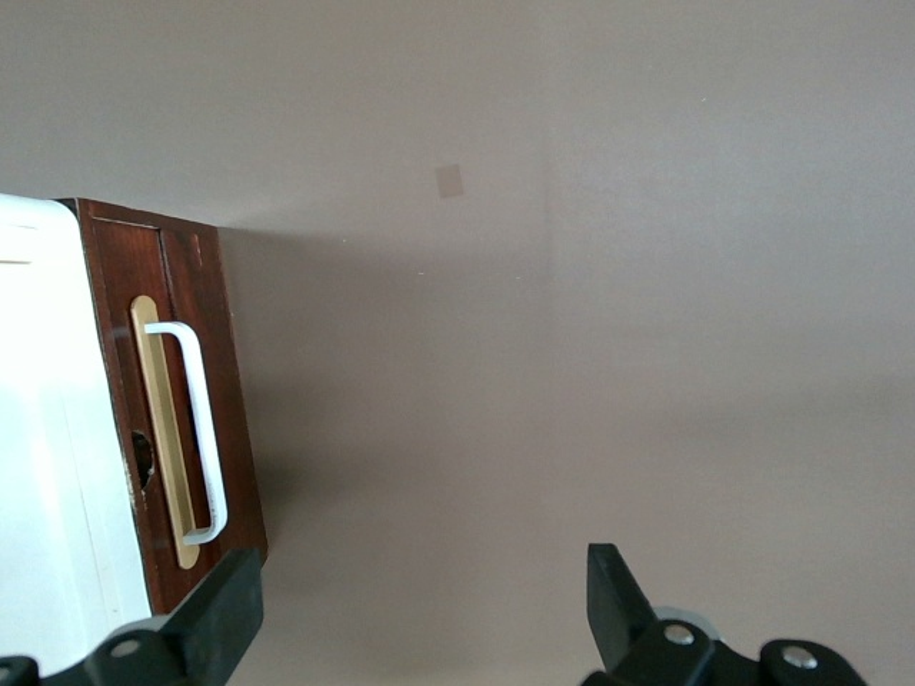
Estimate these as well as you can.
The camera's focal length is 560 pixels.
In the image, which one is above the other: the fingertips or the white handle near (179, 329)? the white handle near (179, 329)
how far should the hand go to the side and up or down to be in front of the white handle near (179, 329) 7.5 in left, 1.1 in up
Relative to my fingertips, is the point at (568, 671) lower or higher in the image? lower
